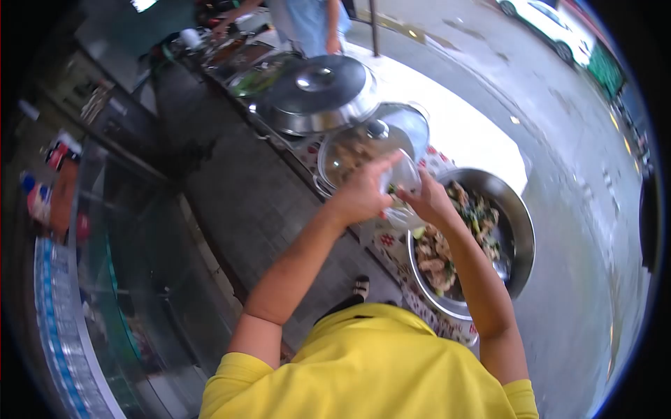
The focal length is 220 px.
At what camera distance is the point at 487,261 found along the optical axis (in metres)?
0.252

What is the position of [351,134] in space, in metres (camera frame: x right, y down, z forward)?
(0.065, -0.226, 0.551)

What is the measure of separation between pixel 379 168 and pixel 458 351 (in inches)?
10.67

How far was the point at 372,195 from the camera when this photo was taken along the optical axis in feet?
0.902

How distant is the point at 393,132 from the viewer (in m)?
0.508

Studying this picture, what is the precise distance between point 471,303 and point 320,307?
1.131 metres

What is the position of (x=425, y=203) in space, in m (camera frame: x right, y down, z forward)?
(0.157, -0.023, 0.319)

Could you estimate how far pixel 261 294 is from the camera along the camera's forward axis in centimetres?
29.0

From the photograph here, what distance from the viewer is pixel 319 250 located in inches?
11.44

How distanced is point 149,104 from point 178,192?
1844mm

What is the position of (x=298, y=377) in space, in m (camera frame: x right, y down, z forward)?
(-0.030, 0.160, 0.171)

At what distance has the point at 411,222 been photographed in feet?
1.575

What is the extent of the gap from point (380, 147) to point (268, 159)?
1349mm

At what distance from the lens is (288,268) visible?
290mm

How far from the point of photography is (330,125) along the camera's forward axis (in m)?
0.601

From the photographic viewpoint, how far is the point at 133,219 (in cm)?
148.7

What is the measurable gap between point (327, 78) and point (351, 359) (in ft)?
2.142
